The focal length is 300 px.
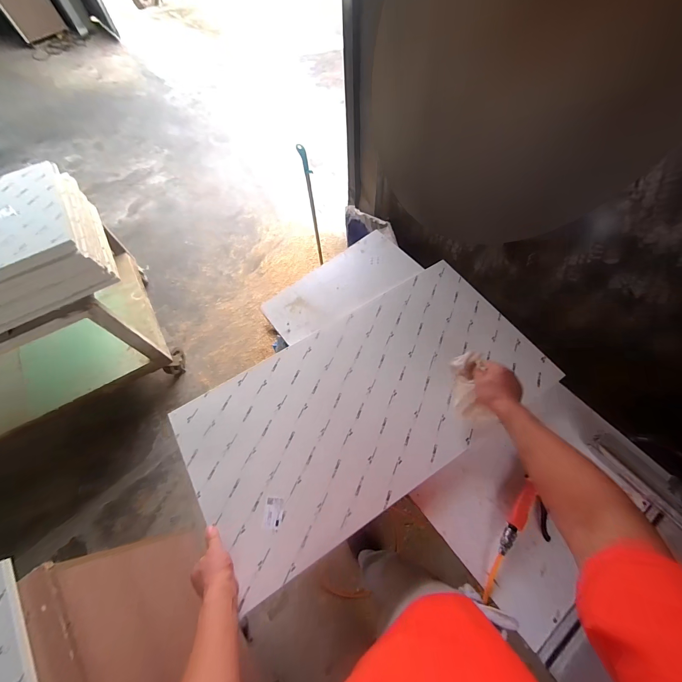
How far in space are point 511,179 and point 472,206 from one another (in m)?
0.141

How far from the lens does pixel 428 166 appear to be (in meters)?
1.045

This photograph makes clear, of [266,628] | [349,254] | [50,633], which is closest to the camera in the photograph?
[50,633]

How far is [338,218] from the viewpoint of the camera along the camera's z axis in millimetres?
2189

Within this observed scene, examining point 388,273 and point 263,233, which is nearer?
point 388,273

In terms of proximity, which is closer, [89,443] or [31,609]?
[31,609]

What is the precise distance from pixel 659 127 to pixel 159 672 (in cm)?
150.7

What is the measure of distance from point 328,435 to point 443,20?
42.45 inches

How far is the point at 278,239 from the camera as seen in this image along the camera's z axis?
85.52 inches

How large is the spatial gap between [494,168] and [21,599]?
1.578 metres

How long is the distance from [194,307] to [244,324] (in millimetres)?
437

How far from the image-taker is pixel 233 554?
61.1 cm

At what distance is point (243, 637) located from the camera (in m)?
1.220

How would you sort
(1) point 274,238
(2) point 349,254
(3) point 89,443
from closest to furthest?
(2) point 349,254 → (3) point 89,443 → (1) point 274,238

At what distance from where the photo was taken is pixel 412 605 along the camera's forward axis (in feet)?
1.748

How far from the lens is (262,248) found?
213.6 cm

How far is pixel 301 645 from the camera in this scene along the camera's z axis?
1.219m

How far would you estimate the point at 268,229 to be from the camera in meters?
2.219

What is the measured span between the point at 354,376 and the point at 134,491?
1.391 meters

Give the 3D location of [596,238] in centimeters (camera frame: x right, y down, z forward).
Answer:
(62.6, -25.2, 74.0)

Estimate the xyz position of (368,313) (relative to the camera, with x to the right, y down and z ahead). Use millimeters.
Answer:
(78, -80, 867)

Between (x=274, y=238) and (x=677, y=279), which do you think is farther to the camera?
(x=274, y=238)

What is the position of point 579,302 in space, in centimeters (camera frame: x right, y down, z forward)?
(68.6, -11.1, 86.7)
